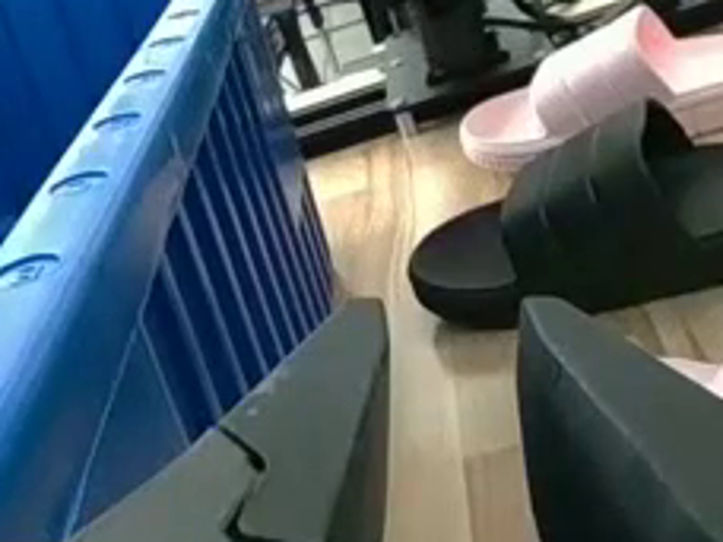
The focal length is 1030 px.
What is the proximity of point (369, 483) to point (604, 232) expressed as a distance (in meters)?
0.37

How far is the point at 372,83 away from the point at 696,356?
0.46 m

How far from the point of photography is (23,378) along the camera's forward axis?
111 mm

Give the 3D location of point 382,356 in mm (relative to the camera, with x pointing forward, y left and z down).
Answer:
(91, -2, 7)

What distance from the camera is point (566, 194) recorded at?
0.45 metres

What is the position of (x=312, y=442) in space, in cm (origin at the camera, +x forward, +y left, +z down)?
(7.3, 0.3, 1.2)

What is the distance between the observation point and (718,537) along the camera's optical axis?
0.06m

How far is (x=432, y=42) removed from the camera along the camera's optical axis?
2.397 ft

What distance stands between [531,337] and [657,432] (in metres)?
0.02

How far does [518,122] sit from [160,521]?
22.66 inches

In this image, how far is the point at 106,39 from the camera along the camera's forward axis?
56.8 centimetres

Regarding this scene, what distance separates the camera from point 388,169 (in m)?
0.69

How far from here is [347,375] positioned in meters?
0.09

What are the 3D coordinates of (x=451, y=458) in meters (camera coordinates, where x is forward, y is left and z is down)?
(0.398, -0.034, 0.070)

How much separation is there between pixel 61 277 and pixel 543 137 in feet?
1.56

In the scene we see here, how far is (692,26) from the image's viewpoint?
2.339 ft

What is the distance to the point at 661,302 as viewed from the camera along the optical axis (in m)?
0.44
